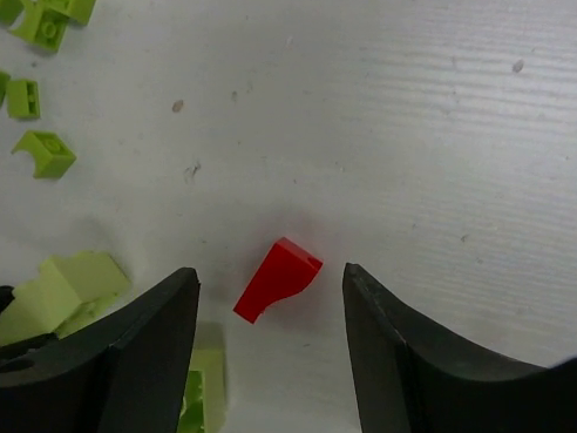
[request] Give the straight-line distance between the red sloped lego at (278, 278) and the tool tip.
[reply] approx. 2.3 cm
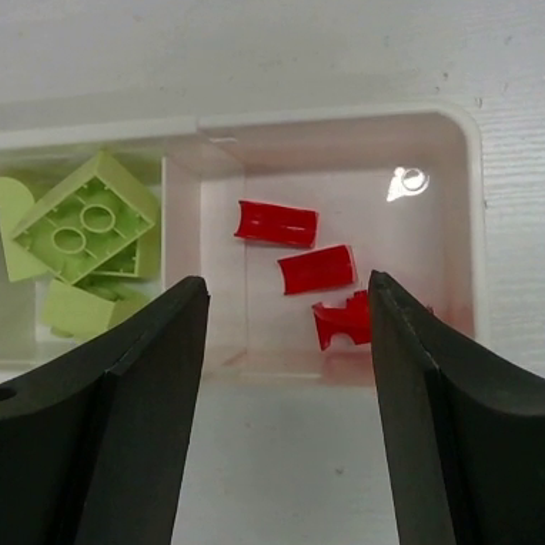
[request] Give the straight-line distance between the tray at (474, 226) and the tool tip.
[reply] approx. 6.8 cm
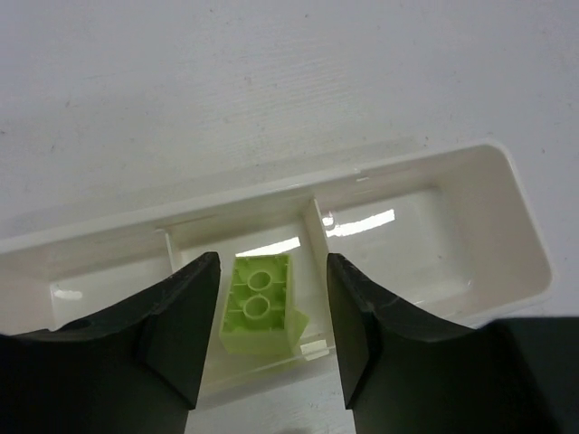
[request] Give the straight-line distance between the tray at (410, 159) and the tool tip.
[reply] approx. 10.2 cm
